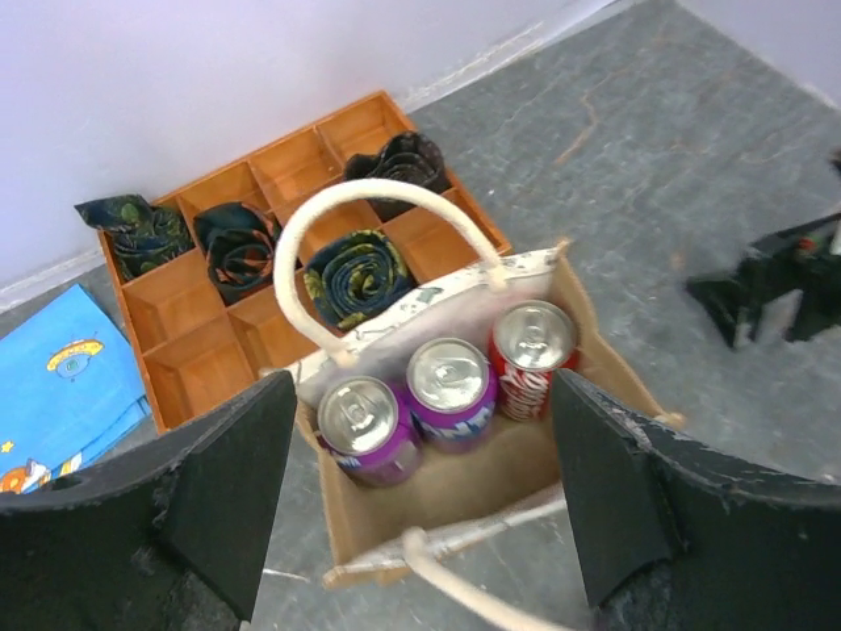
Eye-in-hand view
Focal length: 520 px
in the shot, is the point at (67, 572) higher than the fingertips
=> No.
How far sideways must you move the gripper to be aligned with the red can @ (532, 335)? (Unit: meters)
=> 0.075 meters to the right.
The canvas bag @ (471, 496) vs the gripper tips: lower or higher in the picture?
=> Lower.
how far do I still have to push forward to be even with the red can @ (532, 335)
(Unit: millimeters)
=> 134 millimeters.
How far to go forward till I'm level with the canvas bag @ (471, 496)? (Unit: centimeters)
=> 7.2 centimeters.
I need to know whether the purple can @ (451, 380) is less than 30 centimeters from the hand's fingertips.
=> Yes.
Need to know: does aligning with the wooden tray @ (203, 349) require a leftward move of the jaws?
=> Yes.
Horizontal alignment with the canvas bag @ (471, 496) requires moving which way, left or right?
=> Right.
